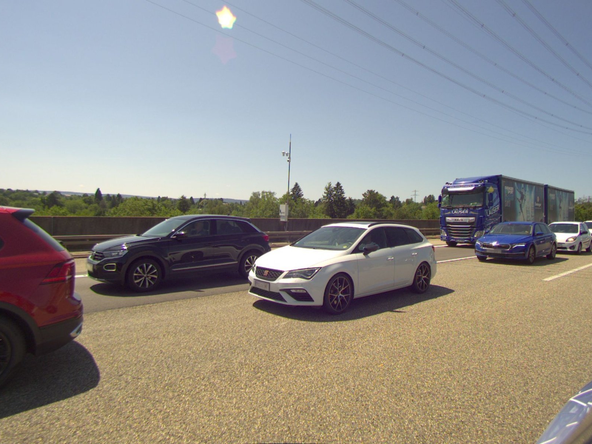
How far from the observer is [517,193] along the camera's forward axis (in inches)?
861

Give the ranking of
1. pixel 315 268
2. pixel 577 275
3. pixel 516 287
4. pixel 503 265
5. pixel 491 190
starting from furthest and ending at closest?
pixel 491 190 > pixel 503 265 > pixel 577 275 > pixel 516 287 > pixel 315 268

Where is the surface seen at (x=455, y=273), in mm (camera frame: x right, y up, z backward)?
(4376, -1363, -10236)

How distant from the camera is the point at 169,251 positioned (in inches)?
297

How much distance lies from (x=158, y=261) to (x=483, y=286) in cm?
712

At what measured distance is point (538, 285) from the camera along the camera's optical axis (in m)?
8.52

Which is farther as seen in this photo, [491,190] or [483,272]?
[491,190]

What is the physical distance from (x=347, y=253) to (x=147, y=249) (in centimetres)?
399

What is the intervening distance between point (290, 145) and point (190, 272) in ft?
46.3

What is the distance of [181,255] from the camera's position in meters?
7.73

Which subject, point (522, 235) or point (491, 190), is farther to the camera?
point (491, 190)

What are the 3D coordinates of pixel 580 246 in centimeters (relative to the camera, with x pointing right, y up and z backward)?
(1267, -107, -1674)

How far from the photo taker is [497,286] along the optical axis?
27.1ft

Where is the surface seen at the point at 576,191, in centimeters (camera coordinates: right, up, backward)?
(2326, 240, -3112)

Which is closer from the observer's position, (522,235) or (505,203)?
(522,235)

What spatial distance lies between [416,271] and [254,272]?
3295mm

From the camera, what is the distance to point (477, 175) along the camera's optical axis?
68.0 feet

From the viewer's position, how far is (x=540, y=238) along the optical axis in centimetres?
1328

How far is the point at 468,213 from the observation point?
64.9 feet

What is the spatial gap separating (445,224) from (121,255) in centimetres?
1802

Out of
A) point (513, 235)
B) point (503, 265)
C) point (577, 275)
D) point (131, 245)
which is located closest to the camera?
point (131, 245)

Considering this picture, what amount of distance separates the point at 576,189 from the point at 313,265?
34752 mm

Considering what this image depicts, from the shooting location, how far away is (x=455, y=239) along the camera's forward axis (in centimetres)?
2018
